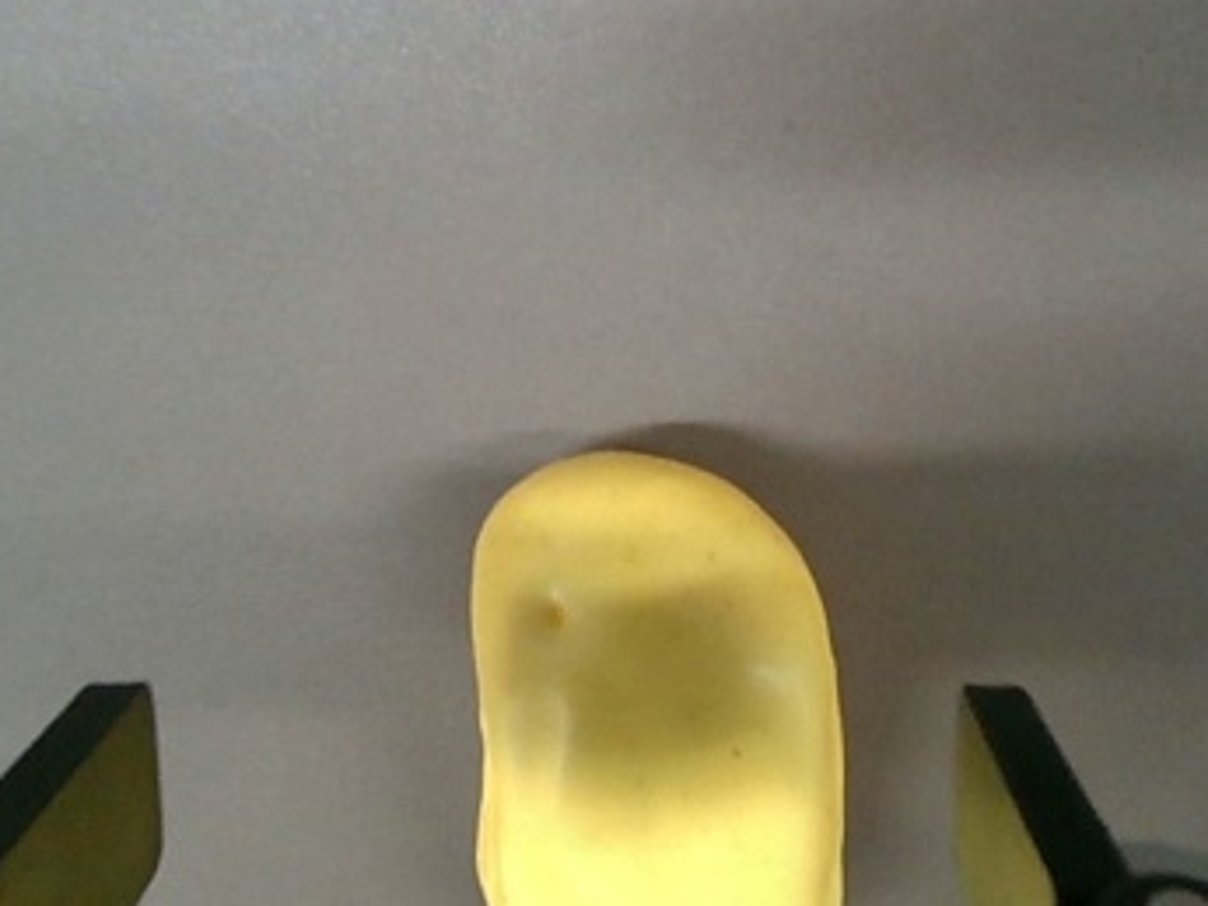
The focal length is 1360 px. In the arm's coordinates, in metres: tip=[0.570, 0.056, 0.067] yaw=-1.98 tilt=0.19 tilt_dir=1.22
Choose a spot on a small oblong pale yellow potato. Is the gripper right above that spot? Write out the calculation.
Small oblong pale yellow potato: pixel (660, 809)
Spot straight below the gripper: (601, 697)
Error right in the picture: about 0.009 m
Error up in the picture: about -0.015 m
Picture right, in the arm's axes = (cos(yaw), sin(yaw)) = (cos(-1.98), sin(-1.98)) = (-0.398, -0.917)
Picture up, in the arm's axes = (-sin(yaw), cos(yaw)) = (0.917, -0.398)
Move = error right * picture right + error up * picture up = 0.009 * (-0.398, -0.917) + (-0.015) * (0.917, -0.398) = (-0.017, -0.002) m
Target = tip + move = (0.570, 0.056) + (-0.017, -0.002) = (0.553, 0.054) m
Distance to move = sqrt((-0.017)^2 + (-0.002)^2) = 0.017 m
Lined up (within 0.02 m)? 0.017 < 0.02, so yes
